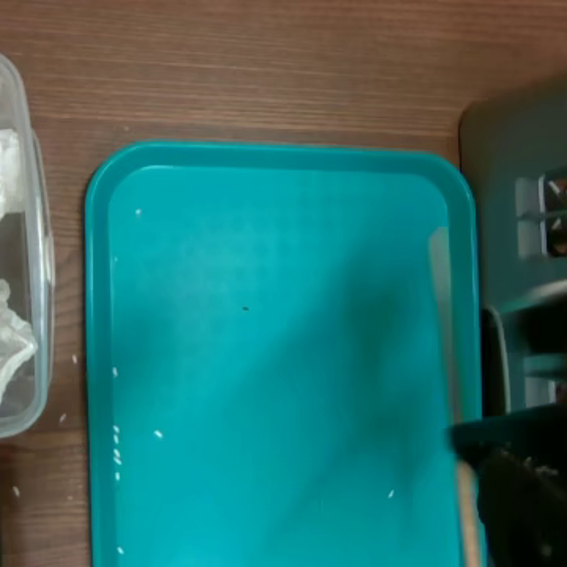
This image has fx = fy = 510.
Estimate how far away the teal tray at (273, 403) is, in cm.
39.7
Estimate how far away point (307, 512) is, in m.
0.385
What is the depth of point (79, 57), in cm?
35.6
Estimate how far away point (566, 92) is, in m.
0.341
